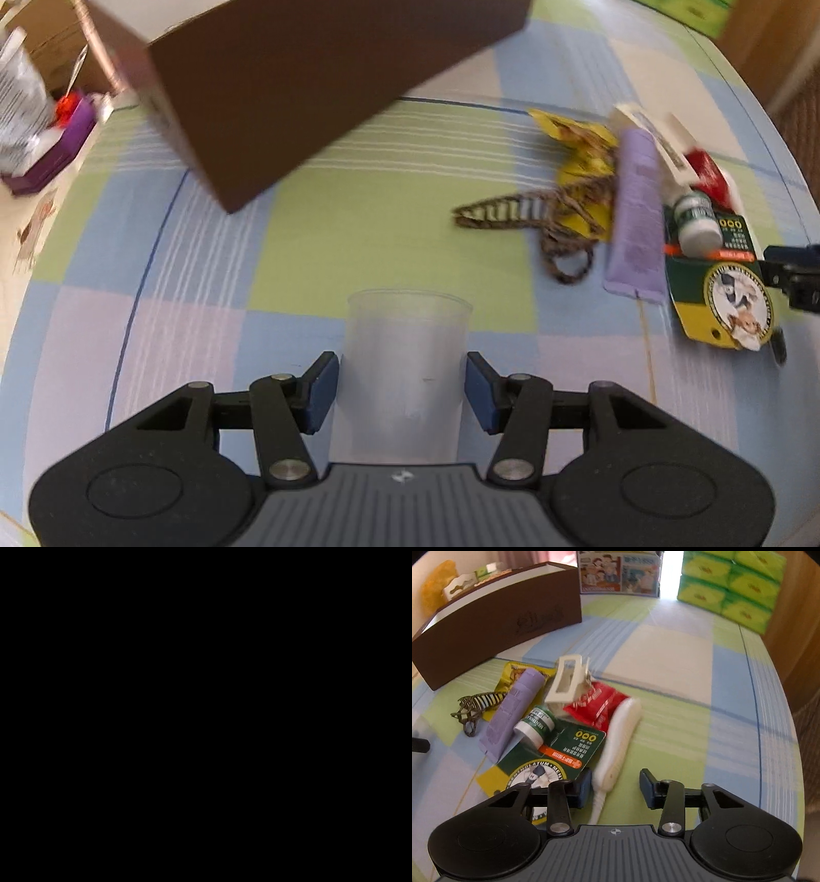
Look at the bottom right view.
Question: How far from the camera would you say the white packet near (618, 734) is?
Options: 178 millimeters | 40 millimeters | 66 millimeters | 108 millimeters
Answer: 178 millimeters

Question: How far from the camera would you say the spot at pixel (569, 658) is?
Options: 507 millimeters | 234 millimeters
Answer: 234 millimeters

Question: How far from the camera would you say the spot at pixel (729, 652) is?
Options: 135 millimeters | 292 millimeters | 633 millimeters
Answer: 292 millimeters

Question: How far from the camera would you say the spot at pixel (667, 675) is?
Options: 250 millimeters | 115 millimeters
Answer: 250 millimeters

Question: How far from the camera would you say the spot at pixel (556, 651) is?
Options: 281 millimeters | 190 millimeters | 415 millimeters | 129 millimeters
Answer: 281 millimeters

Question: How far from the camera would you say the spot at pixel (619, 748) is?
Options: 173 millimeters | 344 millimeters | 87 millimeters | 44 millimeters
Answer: 173 millimeters

